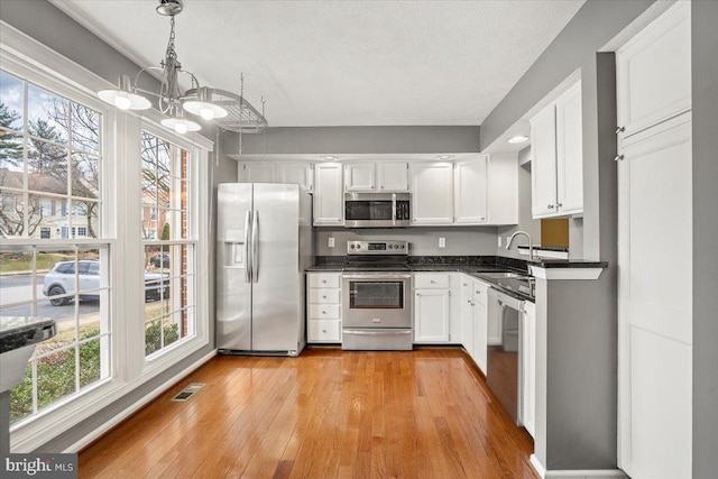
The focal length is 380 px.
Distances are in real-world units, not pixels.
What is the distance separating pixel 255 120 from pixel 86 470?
2.64 meters

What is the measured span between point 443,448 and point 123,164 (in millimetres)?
2748

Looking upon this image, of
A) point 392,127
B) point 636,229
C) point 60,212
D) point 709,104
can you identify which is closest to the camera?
point 709,104

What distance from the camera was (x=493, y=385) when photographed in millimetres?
2924

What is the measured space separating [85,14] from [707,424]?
11.0 ft

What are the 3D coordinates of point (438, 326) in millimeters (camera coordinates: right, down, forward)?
(875, 968, 4211)

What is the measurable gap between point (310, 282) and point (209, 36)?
2577 millimetres

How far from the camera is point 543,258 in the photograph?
11.4 ft

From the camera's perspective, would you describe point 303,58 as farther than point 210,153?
No

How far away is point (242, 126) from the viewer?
3158 millimetres

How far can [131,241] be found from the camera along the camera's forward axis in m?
2.66

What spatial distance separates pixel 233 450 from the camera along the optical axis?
2213 mm

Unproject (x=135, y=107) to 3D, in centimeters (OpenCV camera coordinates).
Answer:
(-102, -60, 173)

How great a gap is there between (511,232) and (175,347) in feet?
12.0

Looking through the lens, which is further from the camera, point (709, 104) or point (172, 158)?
point (172, 158)

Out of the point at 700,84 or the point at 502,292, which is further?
the point at 502,292

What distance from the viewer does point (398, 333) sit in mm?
4148

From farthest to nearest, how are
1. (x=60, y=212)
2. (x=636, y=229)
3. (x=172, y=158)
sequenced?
1. (x=172, y=158)
2. (x=60, y=212)
3. (x=636, y=229)

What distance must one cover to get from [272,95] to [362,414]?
271 cm

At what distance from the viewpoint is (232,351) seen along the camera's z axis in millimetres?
4070

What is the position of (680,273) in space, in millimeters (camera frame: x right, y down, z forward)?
(1271, 133, 1506)

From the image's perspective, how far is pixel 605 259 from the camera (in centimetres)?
192

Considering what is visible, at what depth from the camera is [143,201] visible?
294cm
